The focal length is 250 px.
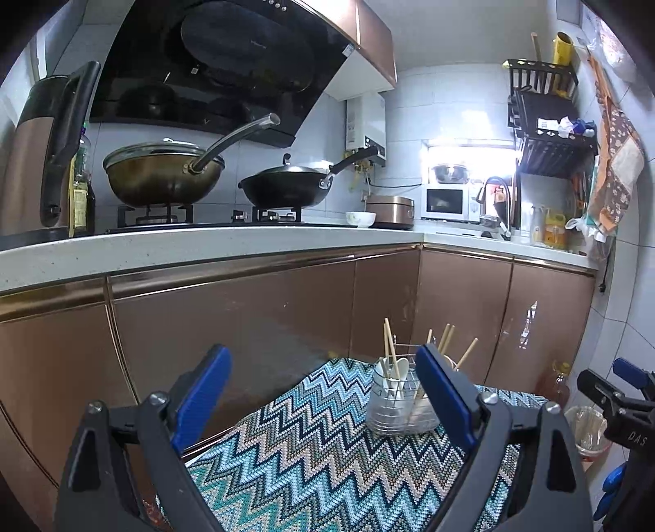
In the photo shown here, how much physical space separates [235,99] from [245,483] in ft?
3.48

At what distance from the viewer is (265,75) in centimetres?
68.0

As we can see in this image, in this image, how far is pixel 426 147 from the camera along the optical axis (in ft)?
4.99

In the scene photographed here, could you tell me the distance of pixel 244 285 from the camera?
397 mm

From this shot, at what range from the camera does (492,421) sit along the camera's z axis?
0.06m

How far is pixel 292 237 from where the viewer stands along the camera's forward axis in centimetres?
45.8

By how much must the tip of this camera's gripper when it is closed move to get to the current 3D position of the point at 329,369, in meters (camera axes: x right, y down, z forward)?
(0.015, 0.196, 0.458)

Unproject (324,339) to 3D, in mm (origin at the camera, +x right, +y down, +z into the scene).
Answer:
(1, 155, 602)

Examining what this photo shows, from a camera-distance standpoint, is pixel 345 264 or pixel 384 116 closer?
pixel 345 264

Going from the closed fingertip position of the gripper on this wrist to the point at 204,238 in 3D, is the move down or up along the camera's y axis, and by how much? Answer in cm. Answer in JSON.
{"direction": "up", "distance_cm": 8.7}

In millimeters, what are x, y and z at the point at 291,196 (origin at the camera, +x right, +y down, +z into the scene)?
(-99, -244, 747)

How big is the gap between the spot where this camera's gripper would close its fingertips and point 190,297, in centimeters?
27.0

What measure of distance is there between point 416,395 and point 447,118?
1.80m

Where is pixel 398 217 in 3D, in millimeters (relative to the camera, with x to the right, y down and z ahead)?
(459, -358, 1467)

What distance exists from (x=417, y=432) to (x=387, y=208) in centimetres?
132.3

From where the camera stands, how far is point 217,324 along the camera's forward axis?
365mm

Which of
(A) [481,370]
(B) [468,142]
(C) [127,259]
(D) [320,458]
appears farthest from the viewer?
(B) [468,142]

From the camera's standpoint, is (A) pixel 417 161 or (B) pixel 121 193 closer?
(B) pixel 121 193

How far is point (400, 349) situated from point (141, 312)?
1.09 meters

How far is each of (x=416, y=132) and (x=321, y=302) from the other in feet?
5.25

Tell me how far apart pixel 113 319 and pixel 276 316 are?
0.29m

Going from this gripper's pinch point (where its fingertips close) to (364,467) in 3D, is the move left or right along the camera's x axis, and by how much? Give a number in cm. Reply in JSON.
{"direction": "right", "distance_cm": 6.2}

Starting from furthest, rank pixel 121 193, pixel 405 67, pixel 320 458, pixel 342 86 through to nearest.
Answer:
pixel 405 67, pixel 342 86, pixel 121 193, pixel 320 458

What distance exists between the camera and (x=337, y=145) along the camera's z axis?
1.40 meters

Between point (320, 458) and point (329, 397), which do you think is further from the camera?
point (329, 397)

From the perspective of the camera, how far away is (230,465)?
0.28 m

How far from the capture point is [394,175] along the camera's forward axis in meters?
1.67
